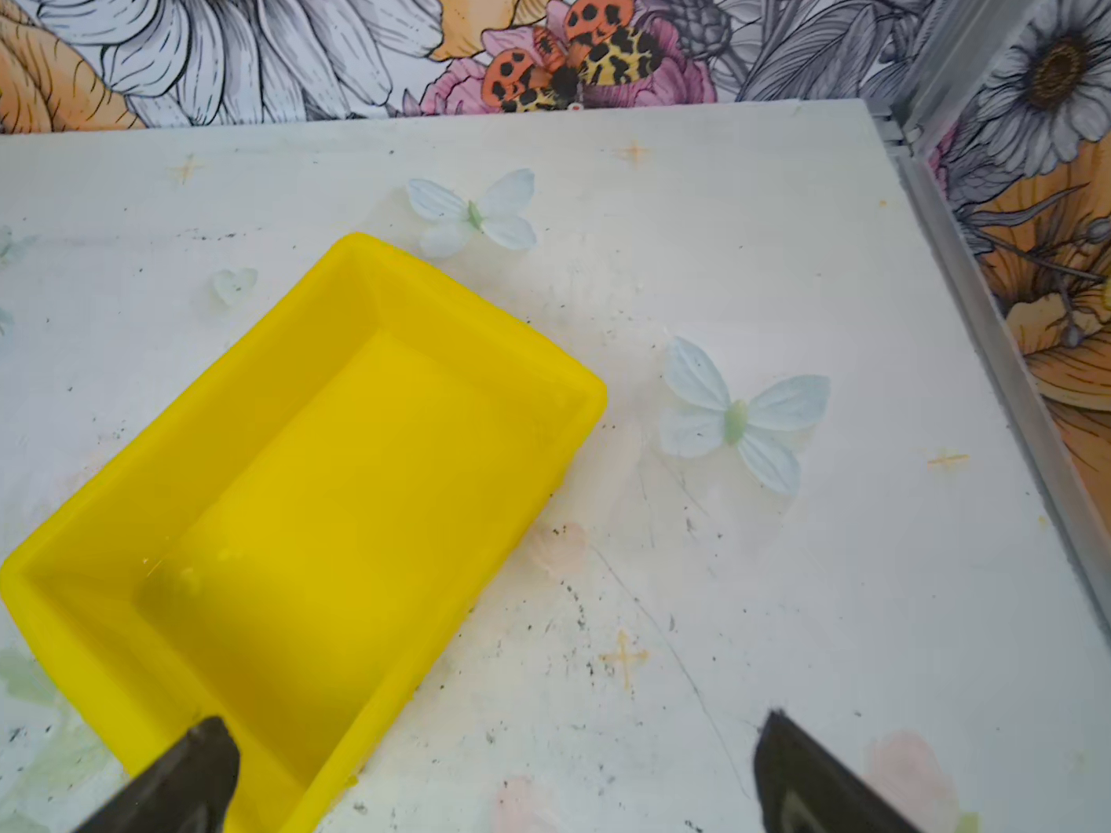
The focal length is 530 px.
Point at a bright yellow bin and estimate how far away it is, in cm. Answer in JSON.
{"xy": [257, 578], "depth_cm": 29.9}
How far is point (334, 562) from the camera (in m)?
0.301
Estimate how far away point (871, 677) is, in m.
0.274
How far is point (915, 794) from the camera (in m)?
0.253
